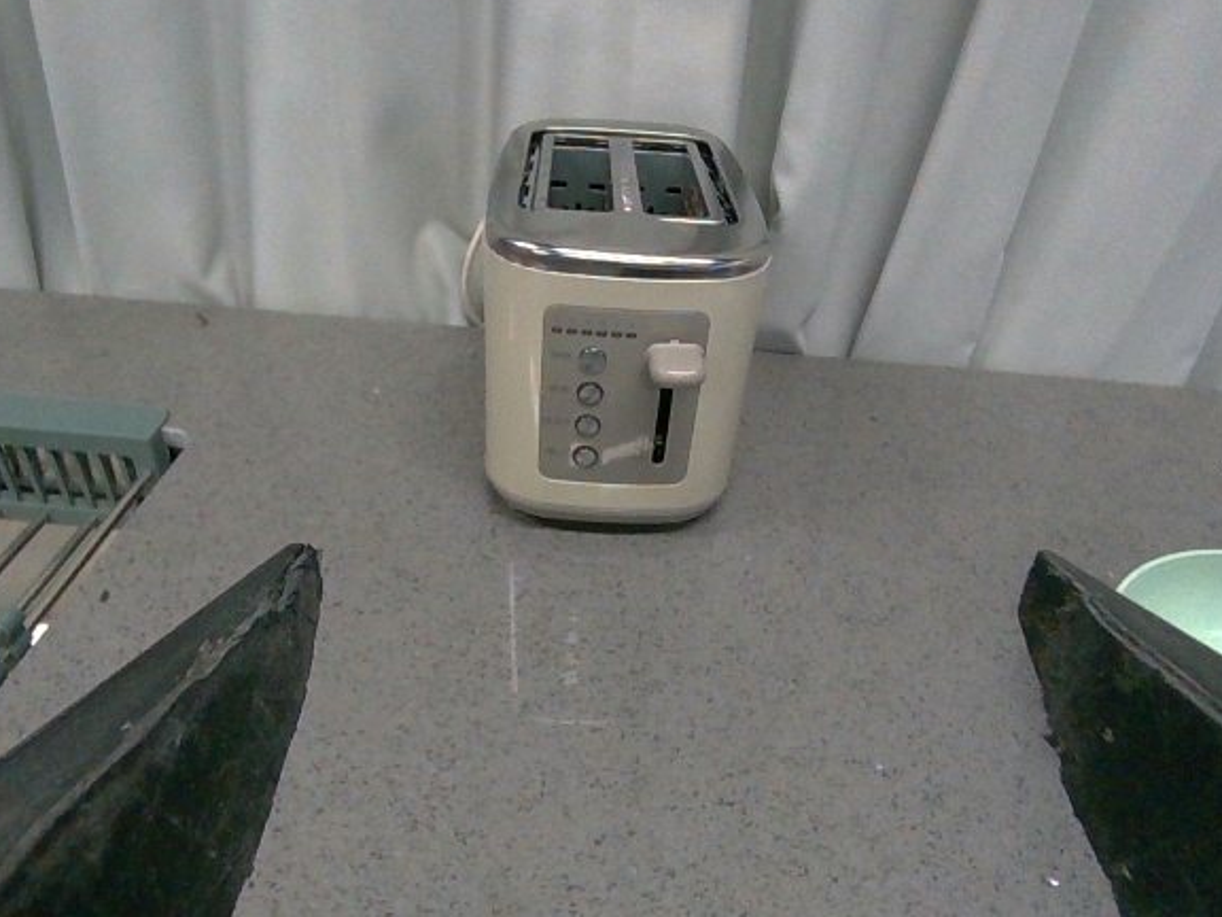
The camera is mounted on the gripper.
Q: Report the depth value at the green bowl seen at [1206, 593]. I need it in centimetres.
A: I'd estimate 42.8 centimetres.
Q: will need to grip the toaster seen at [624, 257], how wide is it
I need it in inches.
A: Probably around 5.6 inches.
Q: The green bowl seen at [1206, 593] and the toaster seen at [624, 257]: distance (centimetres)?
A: That's roughly 34.2 centimetres.
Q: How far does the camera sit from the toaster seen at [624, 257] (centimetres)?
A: Maybe 41.0 centimetres.
